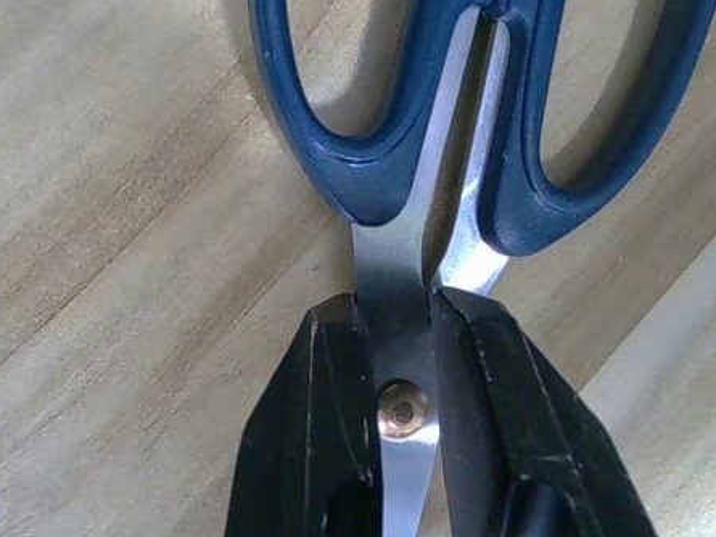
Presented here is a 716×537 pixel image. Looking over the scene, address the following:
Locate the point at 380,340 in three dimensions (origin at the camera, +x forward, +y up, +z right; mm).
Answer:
(107, -12, 4)

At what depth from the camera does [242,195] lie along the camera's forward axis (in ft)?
0.36

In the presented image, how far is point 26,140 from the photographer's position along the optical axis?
0.10 metres

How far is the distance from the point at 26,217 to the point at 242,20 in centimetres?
4.8

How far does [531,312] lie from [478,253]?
0.077ft

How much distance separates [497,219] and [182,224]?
0.05 m

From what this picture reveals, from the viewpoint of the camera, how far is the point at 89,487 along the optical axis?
110mm

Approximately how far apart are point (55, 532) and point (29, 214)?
0.183 ft

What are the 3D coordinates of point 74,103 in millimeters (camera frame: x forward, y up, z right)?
(100, 27, -46)

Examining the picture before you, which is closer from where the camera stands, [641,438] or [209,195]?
[209,195]

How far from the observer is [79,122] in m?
0.10

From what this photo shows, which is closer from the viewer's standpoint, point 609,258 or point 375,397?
point 375,397

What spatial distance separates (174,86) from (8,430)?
65mm

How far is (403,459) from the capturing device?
0.11 meters

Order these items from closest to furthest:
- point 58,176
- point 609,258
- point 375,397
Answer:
point 375,397
point 58,176
point 609,258

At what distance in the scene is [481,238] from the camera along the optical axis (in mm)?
109

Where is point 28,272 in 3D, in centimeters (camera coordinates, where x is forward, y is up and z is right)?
(10.2, -0.1, -5.4)

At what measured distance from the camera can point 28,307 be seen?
103 mm

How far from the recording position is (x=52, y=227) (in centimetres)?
10.2

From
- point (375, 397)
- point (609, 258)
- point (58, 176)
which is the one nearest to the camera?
point (375, 397)

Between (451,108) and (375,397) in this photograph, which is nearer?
(375,397)

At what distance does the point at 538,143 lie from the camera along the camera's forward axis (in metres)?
0.10
